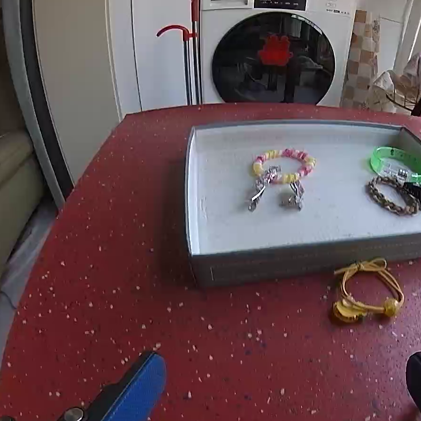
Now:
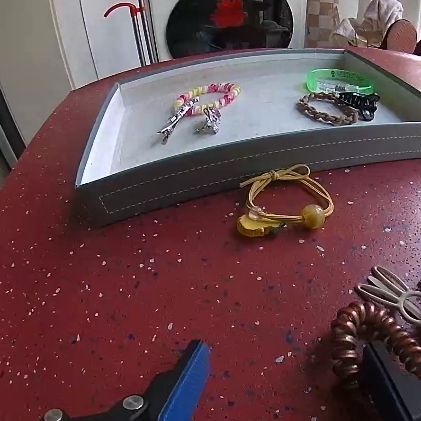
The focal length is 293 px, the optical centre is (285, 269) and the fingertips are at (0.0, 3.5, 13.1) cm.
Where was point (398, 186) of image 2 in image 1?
out of view
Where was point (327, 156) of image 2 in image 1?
[399, 252]
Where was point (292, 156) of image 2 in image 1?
[376, 252]
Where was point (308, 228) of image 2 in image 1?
[386, 316]
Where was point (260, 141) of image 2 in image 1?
[358, 242]
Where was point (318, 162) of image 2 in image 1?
[392, 256]
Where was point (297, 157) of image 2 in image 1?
[378, 253]
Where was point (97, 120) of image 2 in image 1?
[186, 172]
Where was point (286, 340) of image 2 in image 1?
[371, 405]
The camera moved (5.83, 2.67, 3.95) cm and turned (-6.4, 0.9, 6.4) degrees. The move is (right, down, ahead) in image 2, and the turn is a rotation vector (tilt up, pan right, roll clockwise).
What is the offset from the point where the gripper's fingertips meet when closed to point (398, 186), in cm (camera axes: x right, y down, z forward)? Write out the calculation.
Match in image 1: out of view, so can't triangulate
Depth by eye ~ 19.2 cm
Right of the camera ~ 8.1 cm
Down from the camera ~ -5.9 cm
Offset = (right, down, depth) - fingertips = (8.1, -5.9, 19.2) - (0.0, 3.5, 13.1) = (8.1, -9.4, 6.1) cm
Between the fingers? no
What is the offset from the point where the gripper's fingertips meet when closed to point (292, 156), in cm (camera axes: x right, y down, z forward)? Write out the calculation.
Match in image 1: (376, 252)
Lens distortion: small
Corrected for the turn = (376, 252) rotated by (6.4, -0.9, -6.4) degrees = (368, 209)
Shift in x = 368 - 292 = 76 px
Pixels from centre = 368 - 285 = 83 px
Depth = (focal length * move right - pixels from centre * move ahead) / shift = (293 * 5.83 - 83 * 3.95) / 76 = (1708.19 - 327.85) / 76 = 1380.34 / 76 = 18.2 cm
Right of the camera ~ 0.5 cm
Down from the camera ~ -7.4 cm
Offset = (right, down, depth) - fingertips = (0.5, -7.4, 18.2) - (0.0, 3.5, 13.1) = (0.5, -10.9, 5.1) cm
Between the fingers? no
